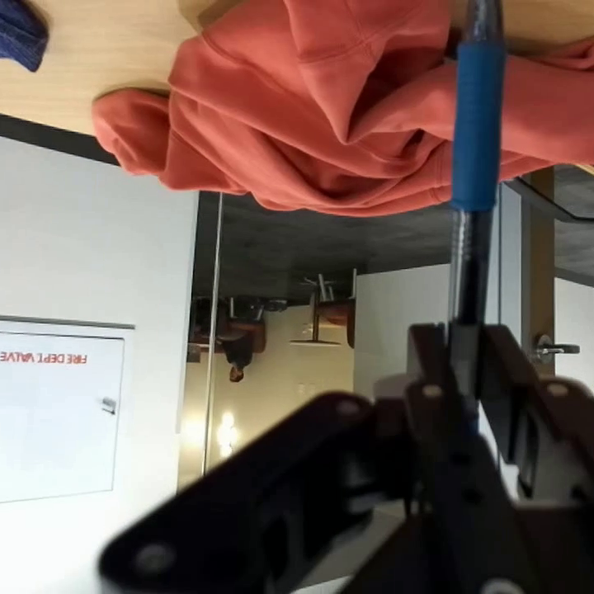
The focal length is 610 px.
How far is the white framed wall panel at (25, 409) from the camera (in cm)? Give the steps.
Physical size ≈ 82.6 cm
Edge pixels: (16, 502), (35, 319)
Size in the image = √((35 − 16)² + (502 − 319)²) = 184 px
Depth = focal length × physical size ÷ size in the image = 610 × 82.6 ÷ 184 = 273.8 cm
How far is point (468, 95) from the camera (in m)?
0.155
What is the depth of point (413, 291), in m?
5.564
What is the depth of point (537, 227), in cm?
193.7
